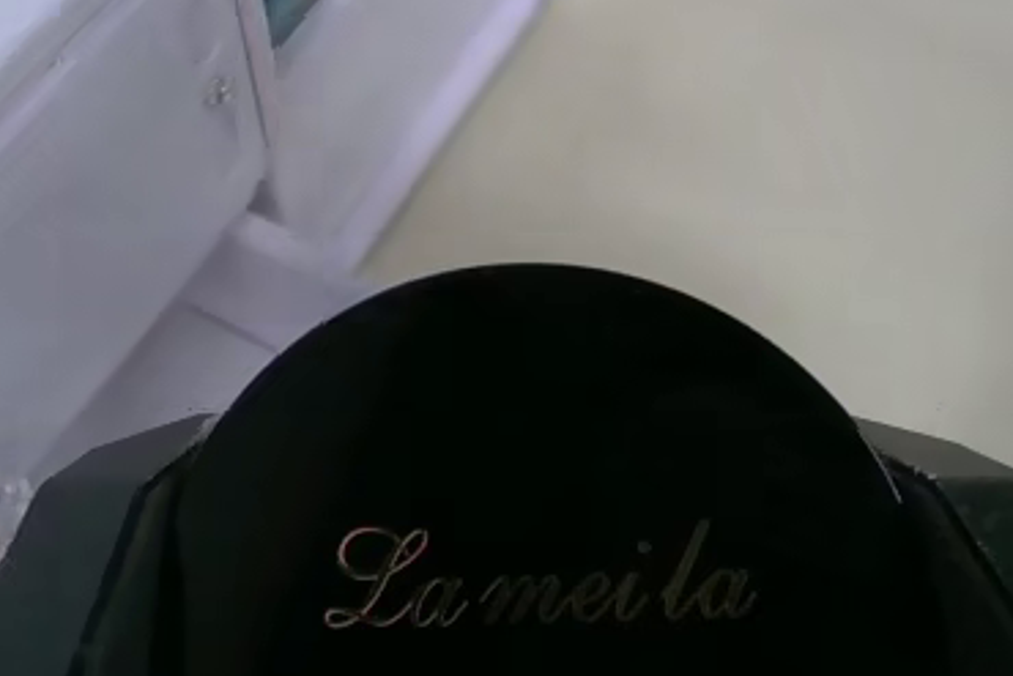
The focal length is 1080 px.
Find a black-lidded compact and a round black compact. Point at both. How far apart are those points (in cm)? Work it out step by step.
Black-lidded compact: at (535, 669), depth ~ 6.9 cm
Round black compact: at (559, 619), depth ~ 6.9 cm
Offset across the image ~ 0.3 cm
Depth offset = 6.9 - 6.9 = 0.0 cm
Straight-line distance = sqrt(offset across the image**2 + depth offset**2) = sqrt(0.3**2 + 0.0**2) = 0.3 cm
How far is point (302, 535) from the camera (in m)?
0.07
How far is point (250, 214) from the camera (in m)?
0.17
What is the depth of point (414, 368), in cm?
7.2
